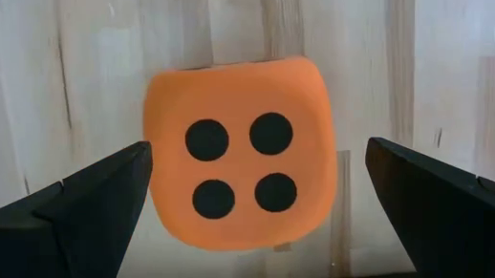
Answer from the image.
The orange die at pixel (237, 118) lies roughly 2 centimeters from the fingertips.
